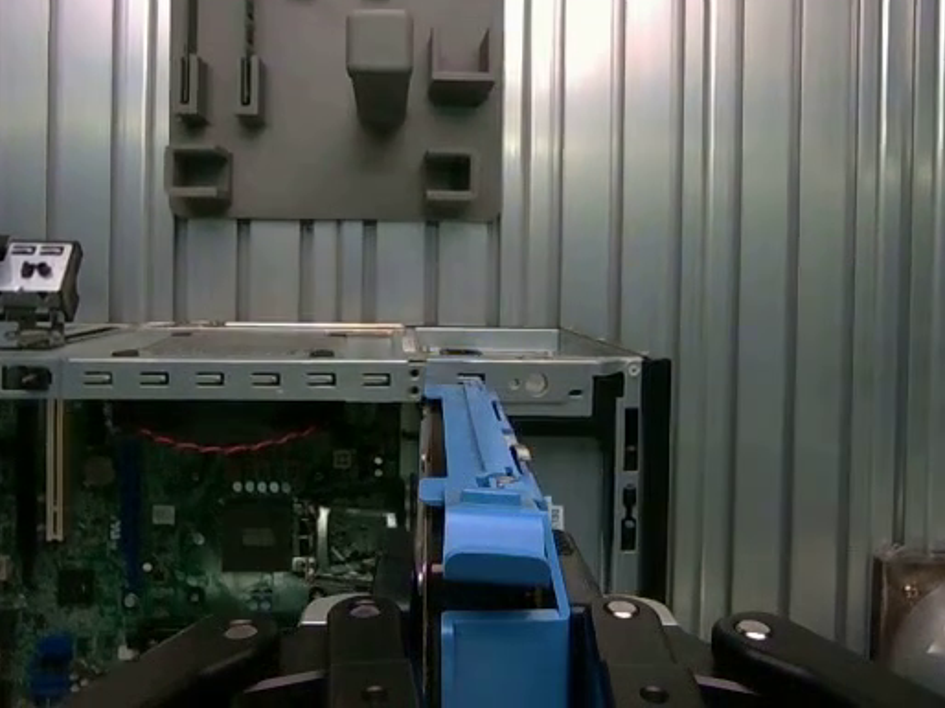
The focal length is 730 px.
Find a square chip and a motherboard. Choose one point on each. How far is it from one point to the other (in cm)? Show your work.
Square chip: pixel (256, 525), depth ≈ 44.3 cm
Motherboard: pixel (149, 519), depth ≈ 44.0 cm
Difference across the image ≈ 6.5 cm
Depth difference = 44.3 - 44.0 = 0.3 cm
Straight-line distance = √(difference across the image² + depth difference²) = √(6.5² + 0.3²) = 6.5 cm
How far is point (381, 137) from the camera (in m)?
0.458
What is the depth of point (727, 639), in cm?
10.5
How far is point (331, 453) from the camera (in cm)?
44.5
